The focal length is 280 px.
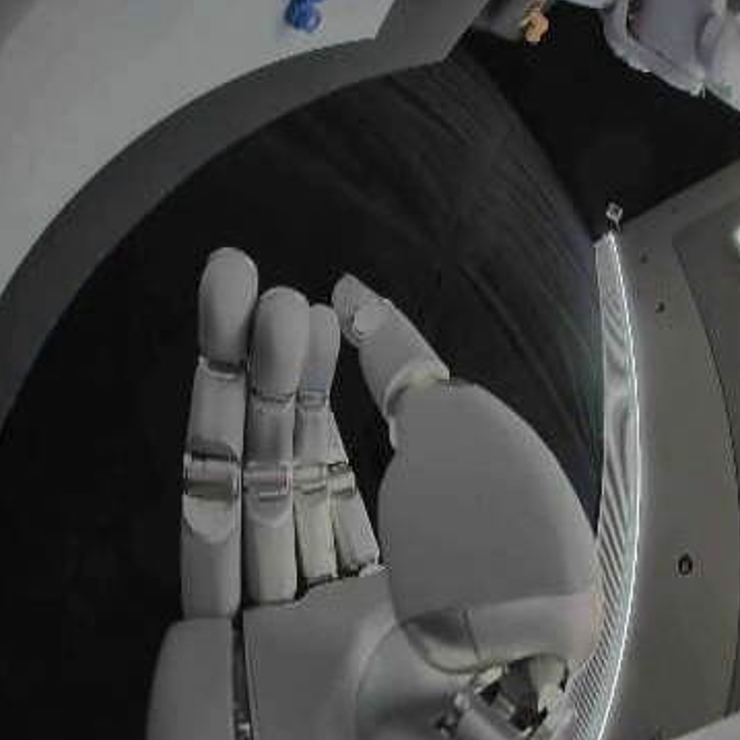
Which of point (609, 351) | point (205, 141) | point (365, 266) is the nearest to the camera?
point (205, 141)

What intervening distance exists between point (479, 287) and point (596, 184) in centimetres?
204.6

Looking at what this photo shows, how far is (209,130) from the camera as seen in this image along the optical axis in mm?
180

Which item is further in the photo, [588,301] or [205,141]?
[588,301]

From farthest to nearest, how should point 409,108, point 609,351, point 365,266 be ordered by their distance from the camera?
point 609,351
point 409,108
point 365,266

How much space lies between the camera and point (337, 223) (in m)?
0.736

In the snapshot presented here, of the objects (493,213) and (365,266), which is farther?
(493,213)

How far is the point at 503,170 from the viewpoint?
4.348 ft

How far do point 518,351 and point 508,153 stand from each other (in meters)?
1.125

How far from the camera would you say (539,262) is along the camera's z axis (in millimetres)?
1281

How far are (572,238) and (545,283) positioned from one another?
84.1 centimetres

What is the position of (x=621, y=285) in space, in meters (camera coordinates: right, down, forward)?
(2.028, -0.625, 1.686)

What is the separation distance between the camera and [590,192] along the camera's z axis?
184.9 cm

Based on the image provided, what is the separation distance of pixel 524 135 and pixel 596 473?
2001 millimetres

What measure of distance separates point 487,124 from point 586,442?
1584 mm

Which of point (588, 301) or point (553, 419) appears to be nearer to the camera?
point (553, 419)

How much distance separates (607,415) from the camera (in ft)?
4.460

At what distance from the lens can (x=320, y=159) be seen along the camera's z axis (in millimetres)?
757

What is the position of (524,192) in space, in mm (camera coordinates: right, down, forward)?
(895, -869, 1396)

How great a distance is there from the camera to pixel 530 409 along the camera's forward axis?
98.6 cm

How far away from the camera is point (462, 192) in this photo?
106.8cm

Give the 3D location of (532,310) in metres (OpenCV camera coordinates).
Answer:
(0.741, -0.237, 1.144)

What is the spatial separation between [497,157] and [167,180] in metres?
1.673
